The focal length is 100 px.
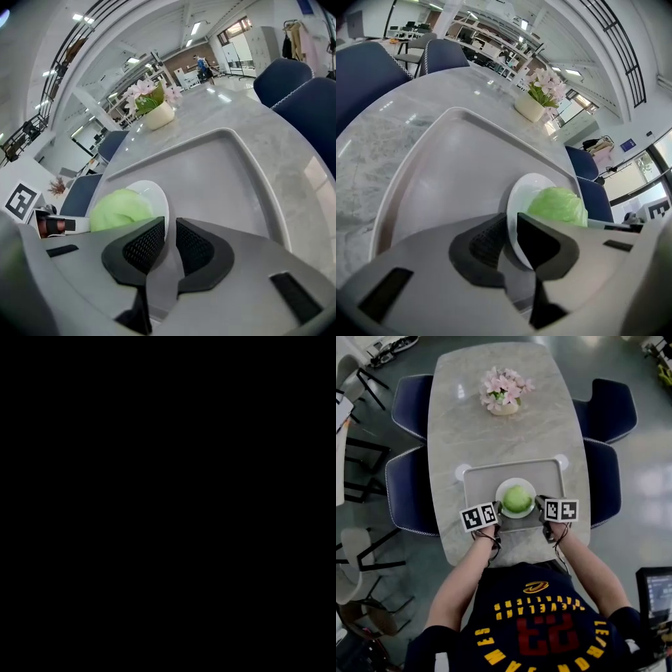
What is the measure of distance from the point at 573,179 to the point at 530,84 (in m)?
0.356

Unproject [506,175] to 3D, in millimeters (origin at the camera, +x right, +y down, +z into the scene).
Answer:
(4, 13, 162)

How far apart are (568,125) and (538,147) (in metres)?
4.453

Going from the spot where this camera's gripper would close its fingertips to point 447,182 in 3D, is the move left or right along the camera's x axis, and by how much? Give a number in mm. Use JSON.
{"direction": "left", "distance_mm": 83}

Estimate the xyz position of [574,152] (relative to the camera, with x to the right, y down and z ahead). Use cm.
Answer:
(62.3, -14.2, 75.5)

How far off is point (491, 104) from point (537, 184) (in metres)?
0.268

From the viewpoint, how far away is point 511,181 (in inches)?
6.42

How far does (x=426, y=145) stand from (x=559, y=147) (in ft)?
1.677

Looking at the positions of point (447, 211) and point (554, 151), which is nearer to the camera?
point (447, 211)

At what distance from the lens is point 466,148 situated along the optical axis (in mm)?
144

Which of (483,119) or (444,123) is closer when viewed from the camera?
(444,123)

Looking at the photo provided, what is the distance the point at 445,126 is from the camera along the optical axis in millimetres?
135

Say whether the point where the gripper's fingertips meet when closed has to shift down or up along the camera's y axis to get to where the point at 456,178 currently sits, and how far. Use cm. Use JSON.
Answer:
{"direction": "up", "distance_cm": 3.8}

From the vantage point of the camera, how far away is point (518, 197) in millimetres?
133

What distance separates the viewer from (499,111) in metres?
0.275

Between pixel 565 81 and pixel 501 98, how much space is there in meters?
6.319

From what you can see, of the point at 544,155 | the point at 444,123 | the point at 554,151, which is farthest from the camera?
the point at 554,151

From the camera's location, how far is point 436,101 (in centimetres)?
16.1

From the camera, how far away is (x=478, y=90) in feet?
0.909

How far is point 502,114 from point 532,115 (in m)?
0.151

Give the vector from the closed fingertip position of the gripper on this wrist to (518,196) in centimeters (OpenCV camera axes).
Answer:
(0.4, -1.1, 2.4)

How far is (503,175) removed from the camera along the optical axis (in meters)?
0.159

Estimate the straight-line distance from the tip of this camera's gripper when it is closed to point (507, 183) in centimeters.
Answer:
5.5

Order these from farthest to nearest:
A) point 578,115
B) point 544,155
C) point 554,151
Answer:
1. point 578,115
2. point 554,151
3. point 544,155

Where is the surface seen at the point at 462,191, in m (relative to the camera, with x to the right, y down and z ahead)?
(-0.051, 0.028, 0.116)

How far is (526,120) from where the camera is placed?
358 millimetres

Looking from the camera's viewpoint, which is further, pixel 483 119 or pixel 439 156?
pixel 483 119
